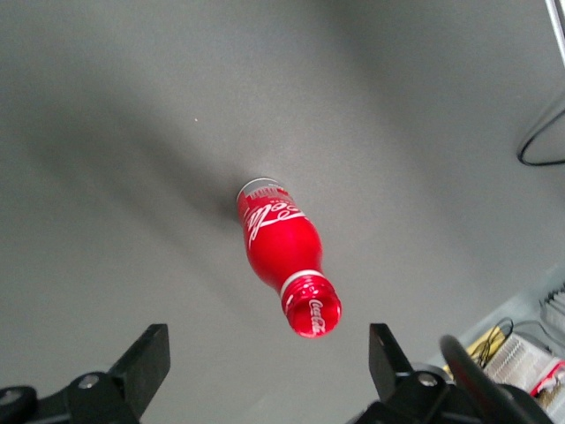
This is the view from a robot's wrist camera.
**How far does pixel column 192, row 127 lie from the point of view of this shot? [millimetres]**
289mm

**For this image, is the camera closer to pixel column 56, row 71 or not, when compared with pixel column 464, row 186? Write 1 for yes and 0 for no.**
1

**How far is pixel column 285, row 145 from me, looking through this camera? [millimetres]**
313mm

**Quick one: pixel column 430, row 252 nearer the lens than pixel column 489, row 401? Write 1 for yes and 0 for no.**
0

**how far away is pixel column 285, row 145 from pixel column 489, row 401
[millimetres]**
258mm

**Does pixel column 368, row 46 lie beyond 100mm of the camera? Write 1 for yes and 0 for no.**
1

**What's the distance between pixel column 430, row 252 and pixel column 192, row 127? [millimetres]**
298mm

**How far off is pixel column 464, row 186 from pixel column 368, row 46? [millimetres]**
192mm

